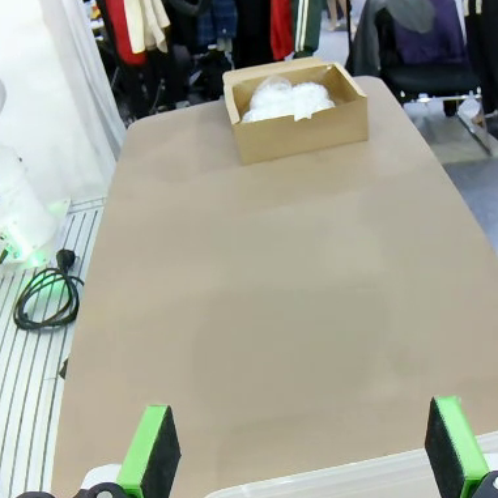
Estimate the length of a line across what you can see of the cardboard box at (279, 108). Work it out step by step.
Physical size: about 23.7 cm
Endpoints: (230, 119), (362, 92)
Apparent size = sqrt((362 - 230)^2 + (119 - 92)^2) = 135 px
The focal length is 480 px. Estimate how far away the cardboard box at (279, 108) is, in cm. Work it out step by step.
Distance = focal length * physical size / apparent size = 480 * 23.7 / 135 = 84.3 cm
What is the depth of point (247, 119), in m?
0.817
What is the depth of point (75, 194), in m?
2.045
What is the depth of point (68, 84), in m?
1.693
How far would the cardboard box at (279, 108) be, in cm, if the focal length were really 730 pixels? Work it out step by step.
Distance = focal length * physical size / apparent size = 730 * 23.7 / 135 = 128.2 cm
